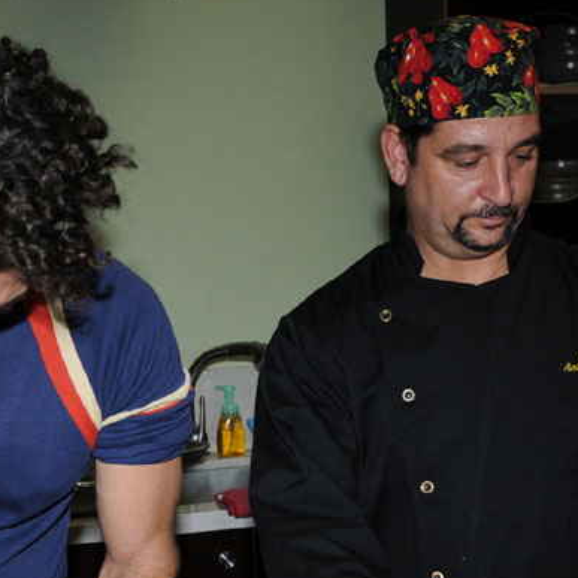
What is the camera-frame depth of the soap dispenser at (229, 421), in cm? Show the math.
Edge pixels: (231, 385), (231, 457)
Real span parallel to the image plane ≈ 21.3 cm
Span in pixels = 457 - 385 = 72 px
Focal length ≈ 1080 px
Depth = focal length * real span / span in pixels = 1080 * 21.3 / 72 = 319.5 cm
